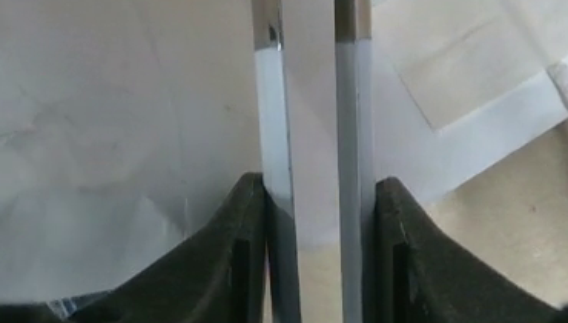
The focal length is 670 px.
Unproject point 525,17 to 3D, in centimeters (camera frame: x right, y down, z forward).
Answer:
(7.0, -4.1, 18.4)

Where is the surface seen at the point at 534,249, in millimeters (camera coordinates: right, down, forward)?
(75, 26, 196)

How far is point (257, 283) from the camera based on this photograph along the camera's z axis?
10.7 cm

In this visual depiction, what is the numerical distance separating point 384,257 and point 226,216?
27mm

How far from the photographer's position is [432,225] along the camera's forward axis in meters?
0.107

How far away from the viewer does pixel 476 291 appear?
8.0 cm

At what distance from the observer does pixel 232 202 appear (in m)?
0.120

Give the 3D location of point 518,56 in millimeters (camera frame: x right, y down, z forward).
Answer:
(68, -31, 187)

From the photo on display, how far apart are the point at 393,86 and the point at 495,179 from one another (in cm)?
4.2

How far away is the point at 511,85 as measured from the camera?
189 mm

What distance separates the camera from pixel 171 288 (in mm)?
84

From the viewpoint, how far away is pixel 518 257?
0.198 meters

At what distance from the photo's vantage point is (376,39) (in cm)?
20.3

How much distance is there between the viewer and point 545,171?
18.9cm
